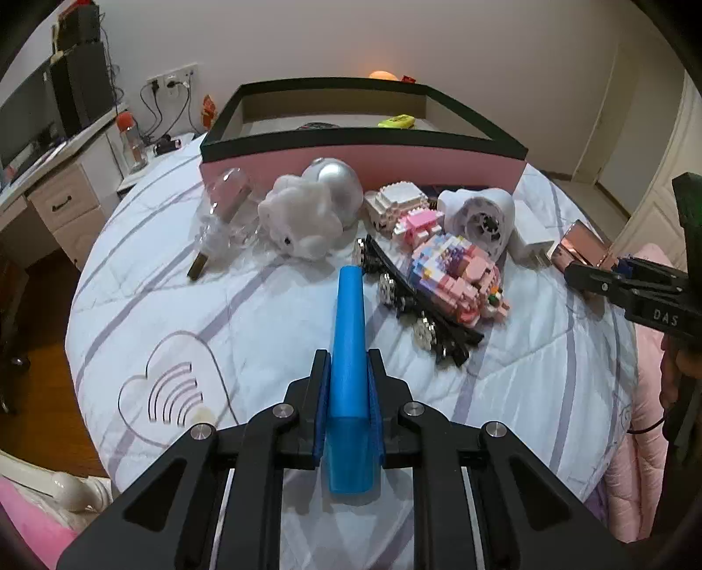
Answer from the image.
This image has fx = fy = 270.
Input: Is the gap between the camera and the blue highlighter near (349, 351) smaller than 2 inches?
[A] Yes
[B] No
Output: [B]
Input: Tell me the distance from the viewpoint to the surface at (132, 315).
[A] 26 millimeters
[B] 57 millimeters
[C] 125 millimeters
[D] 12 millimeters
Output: [C]
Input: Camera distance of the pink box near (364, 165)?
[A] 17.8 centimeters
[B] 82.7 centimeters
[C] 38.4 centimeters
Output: [A]
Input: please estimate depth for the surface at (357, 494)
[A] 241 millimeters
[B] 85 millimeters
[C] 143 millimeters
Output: [B]
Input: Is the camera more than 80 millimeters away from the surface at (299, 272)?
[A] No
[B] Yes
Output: [B]
